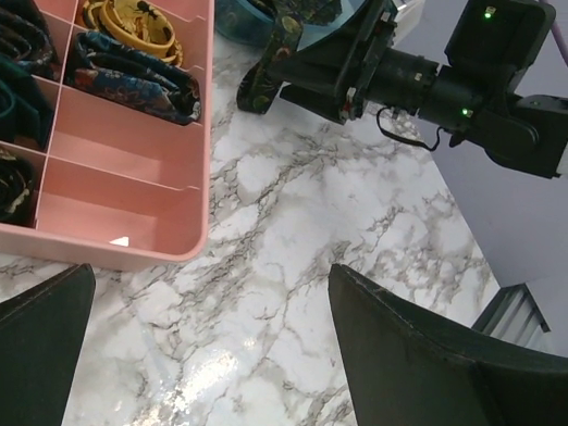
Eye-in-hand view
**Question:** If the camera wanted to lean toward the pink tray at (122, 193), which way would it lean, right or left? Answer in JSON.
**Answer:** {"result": "left"}

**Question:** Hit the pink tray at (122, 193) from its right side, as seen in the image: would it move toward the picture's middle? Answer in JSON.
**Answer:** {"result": "no"}

